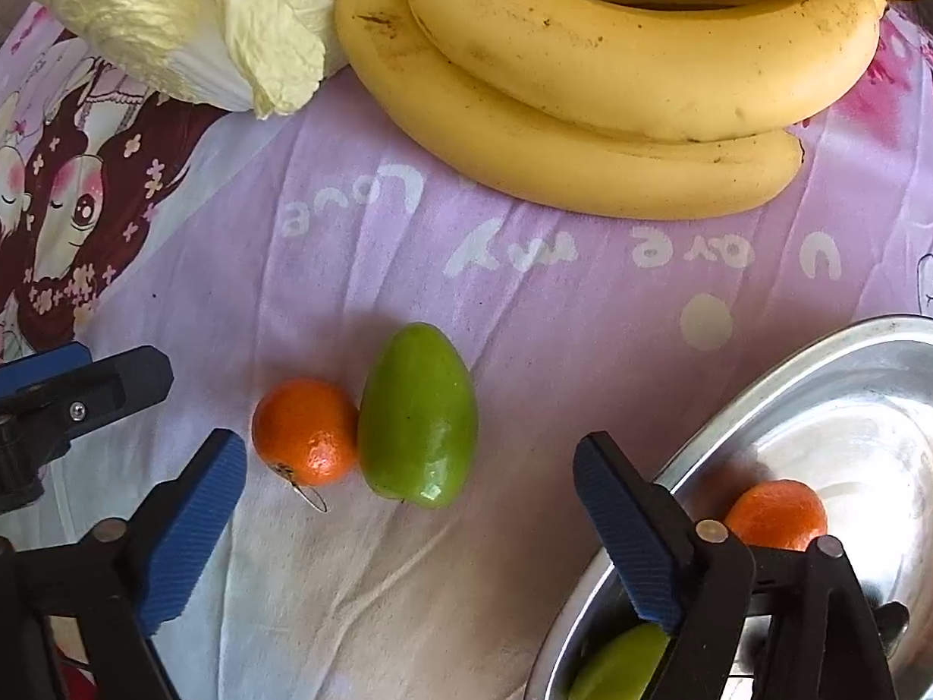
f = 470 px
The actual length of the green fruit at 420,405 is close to 5.3 centimeters.
